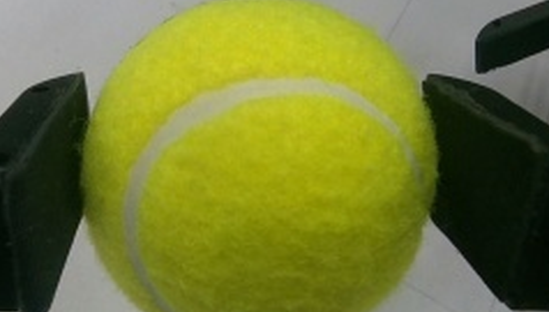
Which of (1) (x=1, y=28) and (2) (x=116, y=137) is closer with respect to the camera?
(2) (x=116, y=137)

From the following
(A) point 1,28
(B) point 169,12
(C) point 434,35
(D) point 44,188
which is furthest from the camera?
(C) point 434,35

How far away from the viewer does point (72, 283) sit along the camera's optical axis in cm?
18.7

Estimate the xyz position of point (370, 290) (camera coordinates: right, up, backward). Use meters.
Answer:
(0.016, -0.024, -0.091)

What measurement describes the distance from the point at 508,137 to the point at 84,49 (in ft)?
0.69

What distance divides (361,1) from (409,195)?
0.766 ft

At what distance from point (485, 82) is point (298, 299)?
0.24 meters

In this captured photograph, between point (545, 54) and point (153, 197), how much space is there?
297mm

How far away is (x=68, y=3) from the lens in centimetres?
25.4

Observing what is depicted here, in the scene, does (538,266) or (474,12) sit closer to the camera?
(538,266)

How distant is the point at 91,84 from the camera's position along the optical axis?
23.2cm

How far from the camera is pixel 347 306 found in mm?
89

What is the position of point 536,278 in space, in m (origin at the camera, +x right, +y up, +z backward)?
(0.043, -0.020, -0.087)

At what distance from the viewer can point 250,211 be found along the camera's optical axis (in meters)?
0.08

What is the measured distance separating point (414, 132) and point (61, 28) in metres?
0.21

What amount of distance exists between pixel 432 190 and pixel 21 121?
78 millimetres

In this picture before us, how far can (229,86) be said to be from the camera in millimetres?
81

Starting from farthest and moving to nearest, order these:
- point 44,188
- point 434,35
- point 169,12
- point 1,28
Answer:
1. point 434,35
2. point 169,12
3. point 1,28
4. point 44,188

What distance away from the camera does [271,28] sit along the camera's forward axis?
3.43 inches

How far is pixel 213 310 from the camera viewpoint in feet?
0.28

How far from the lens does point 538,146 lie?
0.271 ft

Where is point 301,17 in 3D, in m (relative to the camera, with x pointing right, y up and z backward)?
(0.004, 0.025, -0.091)
